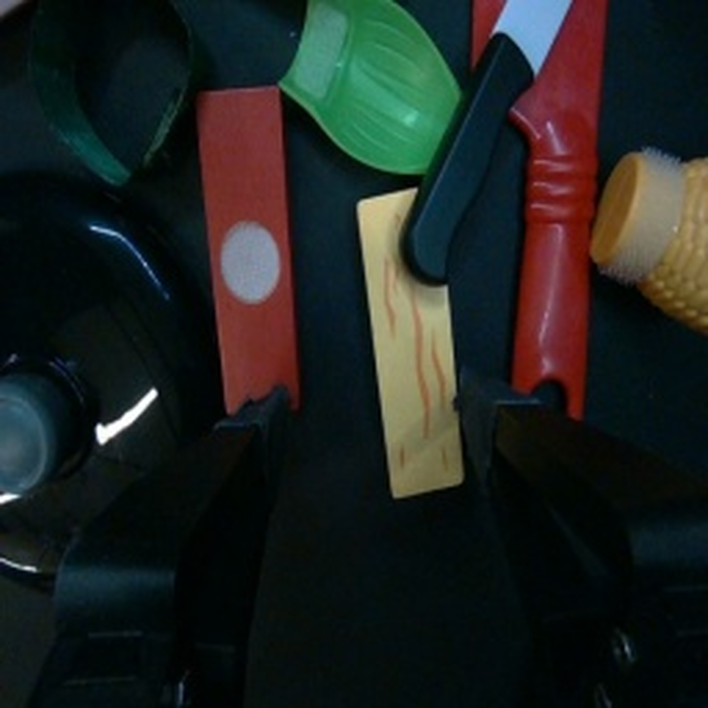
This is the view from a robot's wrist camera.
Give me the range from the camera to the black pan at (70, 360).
Roughly 13.2 centimeters.
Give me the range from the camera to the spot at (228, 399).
Roughly 14.3 centimeters.
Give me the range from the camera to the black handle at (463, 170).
Roughly 12.4 centimeters.
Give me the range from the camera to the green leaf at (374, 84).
Roughly 12.7 centimeters.
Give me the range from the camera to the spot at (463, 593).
Roughly 16.5 centimeters.
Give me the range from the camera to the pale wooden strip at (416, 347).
Roughly 13.7 centimeters.
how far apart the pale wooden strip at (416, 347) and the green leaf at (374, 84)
Around 6.0 centimeters.
